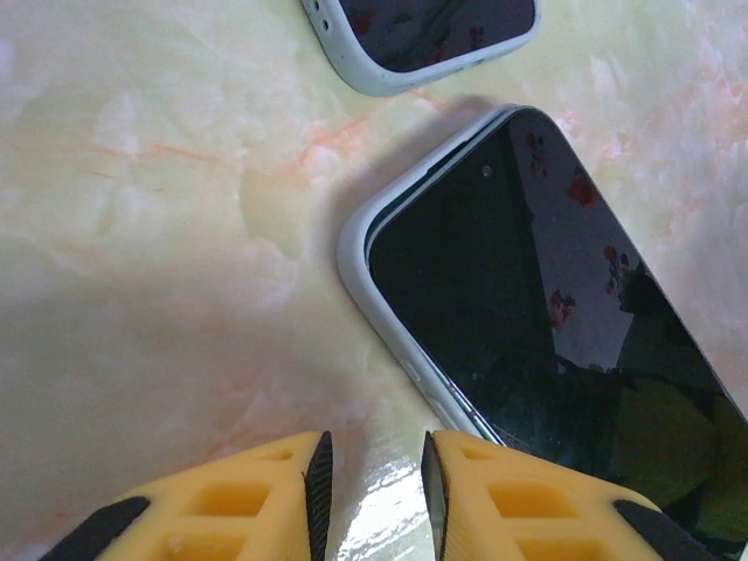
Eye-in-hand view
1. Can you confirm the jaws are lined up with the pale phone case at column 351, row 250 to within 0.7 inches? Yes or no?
No.
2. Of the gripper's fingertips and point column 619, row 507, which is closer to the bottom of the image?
Point column 619, row 507.
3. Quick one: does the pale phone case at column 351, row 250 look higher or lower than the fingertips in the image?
Higher.
